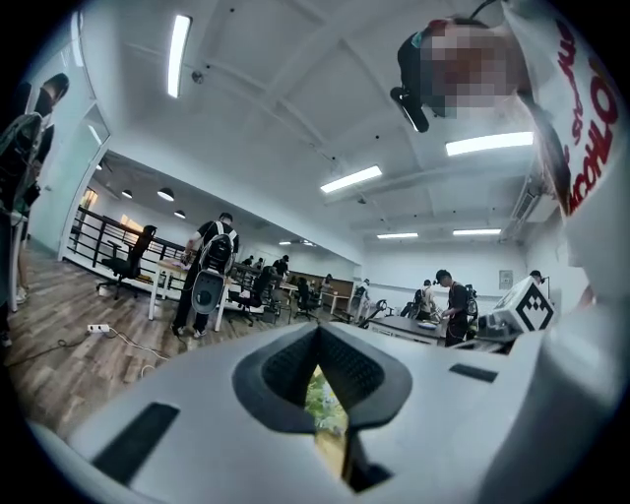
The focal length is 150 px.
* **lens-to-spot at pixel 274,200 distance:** 3.40m
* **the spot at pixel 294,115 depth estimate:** 2.11m
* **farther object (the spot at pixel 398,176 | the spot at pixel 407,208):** the spot at pixel 407,208
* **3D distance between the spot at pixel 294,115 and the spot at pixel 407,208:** 3.54m
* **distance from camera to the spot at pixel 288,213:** 3.68m
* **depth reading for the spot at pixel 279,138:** 2.64m
